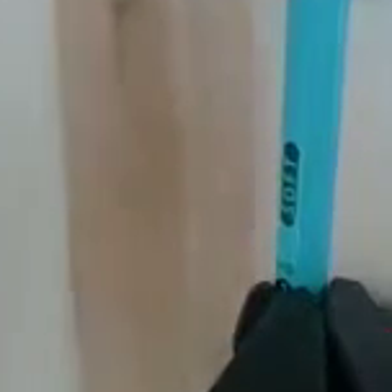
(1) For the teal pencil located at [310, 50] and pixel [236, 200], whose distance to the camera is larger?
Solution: pixel [236, 200]
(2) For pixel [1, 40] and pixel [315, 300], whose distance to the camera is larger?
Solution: pixel [1, 40]
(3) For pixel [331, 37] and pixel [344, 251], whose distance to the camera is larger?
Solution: pixel [344, 251]
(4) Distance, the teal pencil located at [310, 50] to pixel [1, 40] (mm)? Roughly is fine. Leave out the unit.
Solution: 89
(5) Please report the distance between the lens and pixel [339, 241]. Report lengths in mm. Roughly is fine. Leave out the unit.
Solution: 175
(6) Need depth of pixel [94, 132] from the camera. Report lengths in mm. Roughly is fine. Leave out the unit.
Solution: 172
